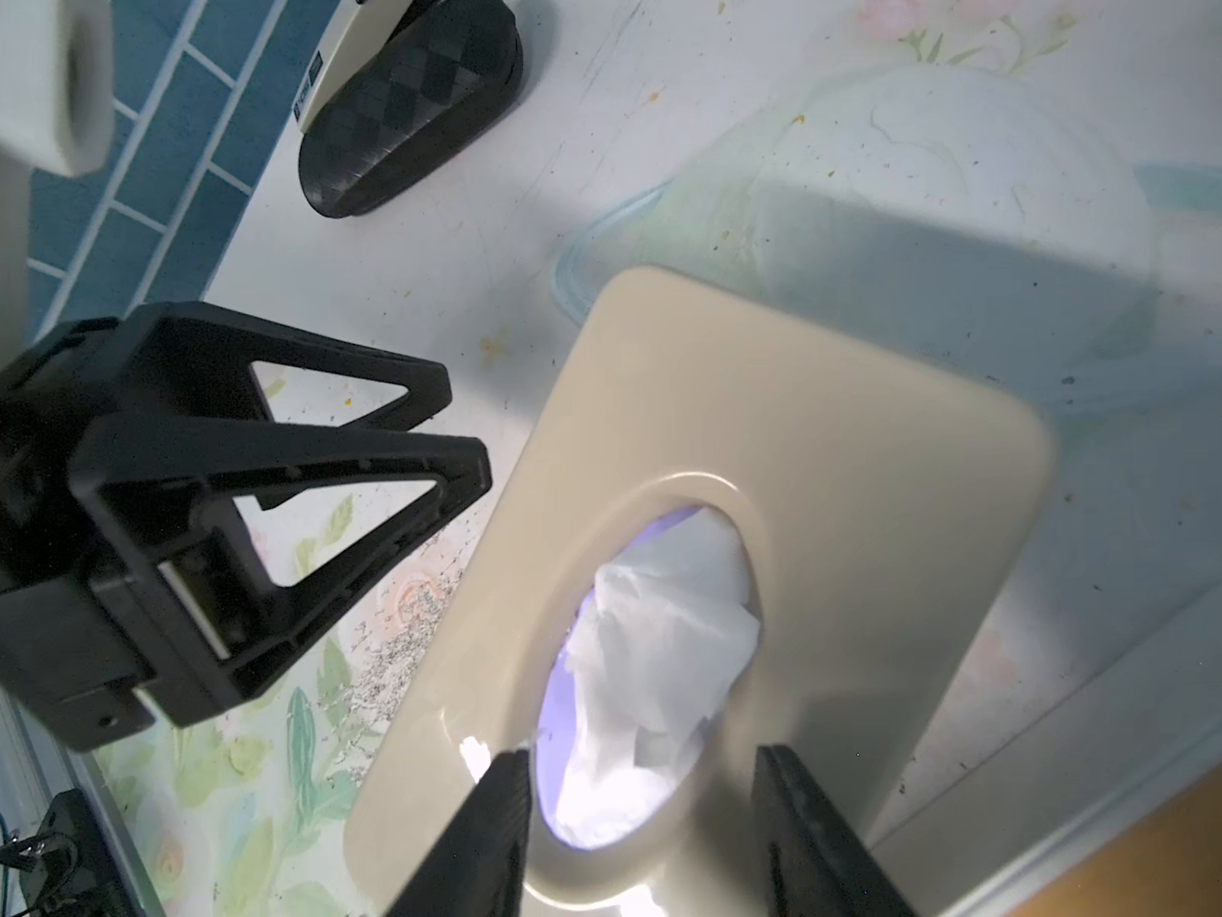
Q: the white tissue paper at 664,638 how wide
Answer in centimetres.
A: 3.5 centimetres.
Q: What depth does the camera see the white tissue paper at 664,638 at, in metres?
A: 0.108 metres.
